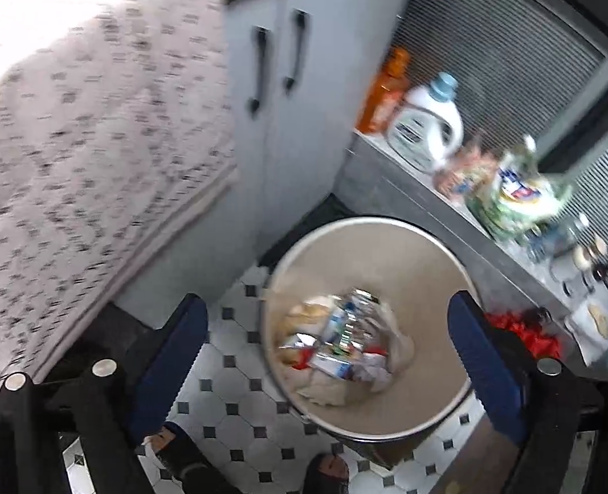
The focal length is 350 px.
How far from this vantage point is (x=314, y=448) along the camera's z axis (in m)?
0.891

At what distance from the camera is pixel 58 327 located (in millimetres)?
318

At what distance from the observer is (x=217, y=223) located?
1.897 ft

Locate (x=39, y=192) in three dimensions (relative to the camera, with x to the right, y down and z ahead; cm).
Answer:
(-20.0, -3.3, 20.7)

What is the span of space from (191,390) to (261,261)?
449 millimetres

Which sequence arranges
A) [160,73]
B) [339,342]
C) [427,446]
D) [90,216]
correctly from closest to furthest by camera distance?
[160,73], [90,216], [339,342], [427,446]

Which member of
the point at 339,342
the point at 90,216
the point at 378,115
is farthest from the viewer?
the point at 378,115

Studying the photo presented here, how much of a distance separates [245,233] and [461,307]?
657 mm

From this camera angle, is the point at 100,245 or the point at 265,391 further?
the point at 265,391

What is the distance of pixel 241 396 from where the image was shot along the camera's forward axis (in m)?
0.923

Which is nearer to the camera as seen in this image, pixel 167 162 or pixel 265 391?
pixel 167 162

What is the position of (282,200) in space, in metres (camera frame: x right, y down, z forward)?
(-0.048, -0.102, 0.774)

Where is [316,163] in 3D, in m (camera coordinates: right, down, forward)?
(0.028, -0.188, 0.780)

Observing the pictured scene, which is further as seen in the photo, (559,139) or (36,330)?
(559,139)

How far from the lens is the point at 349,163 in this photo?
3.153ft

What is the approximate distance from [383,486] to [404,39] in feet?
4.017

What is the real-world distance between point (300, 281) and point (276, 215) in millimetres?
424

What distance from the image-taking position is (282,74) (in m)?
0.402

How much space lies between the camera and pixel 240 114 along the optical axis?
0.399 metres

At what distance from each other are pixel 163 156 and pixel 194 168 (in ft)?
0.194

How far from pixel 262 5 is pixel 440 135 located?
57.7 cm

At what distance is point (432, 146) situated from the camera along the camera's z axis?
751 millimetres

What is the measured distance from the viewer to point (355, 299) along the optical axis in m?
0.542
